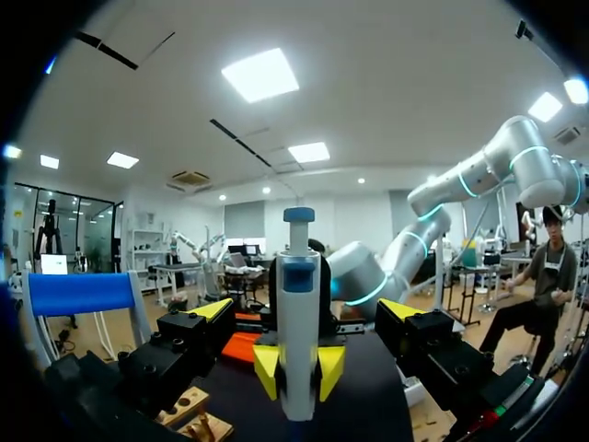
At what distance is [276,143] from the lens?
9.125 feet

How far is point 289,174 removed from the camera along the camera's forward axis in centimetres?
397.1

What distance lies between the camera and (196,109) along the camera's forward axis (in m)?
1.68

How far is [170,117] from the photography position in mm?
1672

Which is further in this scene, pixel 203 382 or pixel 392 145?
pixel 392 145

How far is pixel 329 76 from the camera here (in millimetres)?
1444

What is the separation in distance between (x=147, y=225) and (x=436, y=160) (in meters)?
6.52

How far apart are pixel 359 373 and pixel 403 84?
2.31 metres

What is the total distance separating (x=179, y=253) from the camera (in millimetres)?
4565

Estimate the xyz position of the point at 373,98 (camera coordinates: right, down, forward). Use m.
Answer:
(0.776, -1.479, 1.730)

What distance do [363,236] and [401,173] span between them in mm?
2016

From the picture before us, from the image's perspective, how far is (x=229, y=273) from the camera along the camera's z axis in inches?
88.61

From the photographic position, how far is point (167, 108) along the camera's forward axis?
1489 millimetres

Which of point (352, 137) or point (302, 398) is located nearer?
point (302, 398)

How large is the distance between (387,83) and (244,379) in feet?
7.78

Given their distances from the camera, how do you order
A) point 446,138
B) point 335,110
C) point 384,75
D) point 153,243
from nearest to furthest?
point 384,75 < point 335,110 < point 446,138 < point 153,243

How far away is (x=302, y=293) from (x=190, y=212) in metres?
5.98

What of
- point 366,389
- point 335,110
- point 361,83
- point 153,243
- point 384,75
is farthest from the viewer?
point 153,243

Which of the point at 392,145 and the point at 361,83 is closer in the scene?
the point at 361,83

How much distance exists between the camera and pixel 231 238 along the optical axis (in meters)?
6.14

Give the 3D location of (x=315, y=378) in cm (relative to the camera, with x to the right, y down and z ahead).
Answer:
(0.7, 9.5, 9.9)

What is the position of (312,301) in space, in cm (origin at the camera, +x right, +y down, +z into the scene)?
(0.5, 3.9, 10.3)

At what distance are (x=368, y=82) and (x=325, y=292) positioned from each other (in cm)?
210.7
